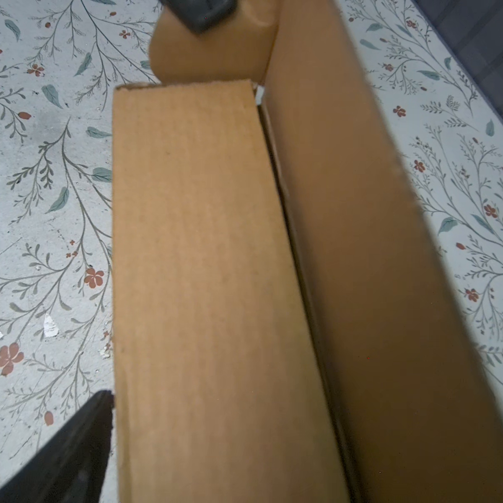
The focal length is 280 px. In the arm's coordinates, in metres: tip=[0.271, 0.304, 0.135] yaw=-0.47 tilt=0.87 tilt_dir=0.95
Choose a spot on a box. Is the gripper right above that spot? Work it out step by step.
Box: at (200, 283)
Going straight down, the gripper lands at: (184, 386)
Error right in the image ~ -0.010 m (measured parallel to the ground, though from here the point appears right of the landing spot)
Error up in the image ~ 0.029 m
Image right, in the arm's axes = (cos(yaw), sin(yaw)) = (cos(-0.47), sin(-0.47)) = (0.892, -0.453)
Image up, in the arm's axes = (-sin(yaw), cos(yaw)) = (0.453, 0.892)
Move = error right * image right + error up * image up = -0.010 * (0.892, -0.453) + 0.029 * (0.453, 0.892) = (0.004, 0.030) m
Goal = tip + move = (0.271, 0.304) + (0.004, 0.030) = (0.275, 0.334) m
Length of the move = sqrt(0.004**2 + 0.030**2) = 0.030 m
Lined up (within 0.02 m)? 0.030 >= 0.02, so no
